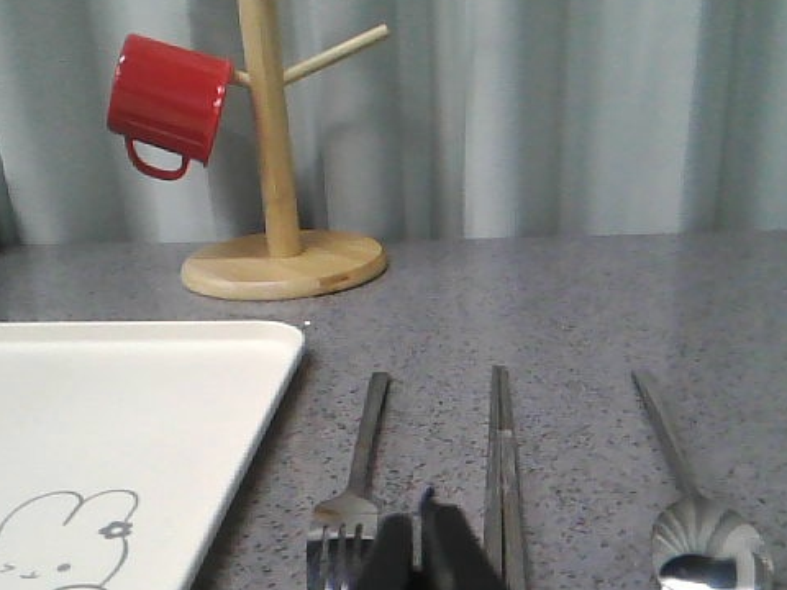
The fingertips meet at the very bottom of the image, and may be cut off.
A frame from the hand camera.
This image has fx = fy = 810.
Q: How far do I shift left or right to line up with the slim silver utensil at (x=714, y=566)? Use centimetres. A rough figure will do.
A: 9 cm right
Q: What's the remaining forward stroke to the slim silver utensil at (x=714, y=566)? Use centimetres. A rough figure will do.
A: 11 cm
